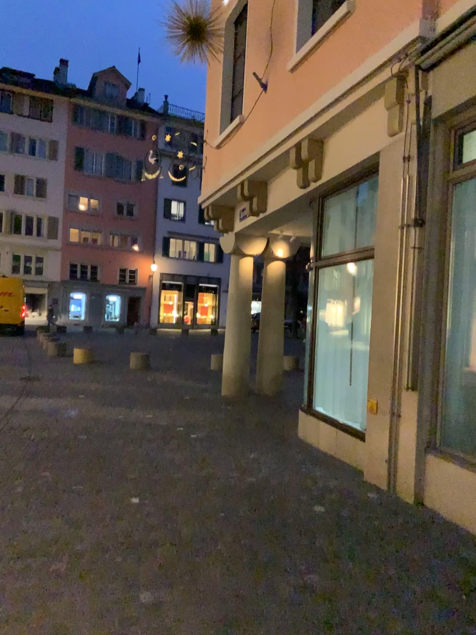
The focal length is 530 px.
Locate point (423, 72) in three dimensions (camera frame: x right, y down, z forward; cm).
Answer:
(138, -176, 388)

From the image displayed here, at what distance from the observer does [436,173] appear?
13.0 feet

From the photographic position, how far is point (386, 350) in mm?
4234

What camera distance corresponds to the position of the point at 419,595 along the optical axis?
2.58 metres

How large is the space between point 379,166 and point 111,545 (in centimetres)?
351

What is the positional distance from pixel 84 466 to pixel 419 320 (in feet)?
10.00

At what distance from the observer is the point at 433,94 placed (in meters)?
3.83

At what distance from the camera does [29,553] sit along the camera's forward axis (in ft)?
9.57

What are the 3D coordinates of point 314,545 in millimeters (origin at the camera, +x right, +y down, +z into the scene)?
(457, 1379, 3090)

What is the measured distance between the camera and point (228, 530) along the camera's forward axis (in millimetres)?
3273

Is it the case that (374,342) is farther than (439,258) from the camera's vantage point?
Yes

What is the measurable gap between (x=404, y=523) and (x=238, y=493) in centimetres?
121

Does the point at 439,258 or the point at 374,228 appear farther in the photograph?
the point at 374,228

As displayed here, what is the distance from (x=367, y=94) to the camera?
4.58 metres

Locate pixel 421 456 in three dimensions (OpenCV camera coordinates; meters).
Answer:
(1.39, 1.10, 3.98)

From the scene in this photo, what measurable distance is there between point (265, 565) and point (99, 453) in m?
2.57

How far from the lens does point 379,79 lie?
14.3ft

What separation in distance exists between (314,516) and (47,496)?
1.92m

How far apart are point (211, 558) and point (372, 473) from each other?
188 cm

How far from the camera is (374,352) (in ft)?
14.2
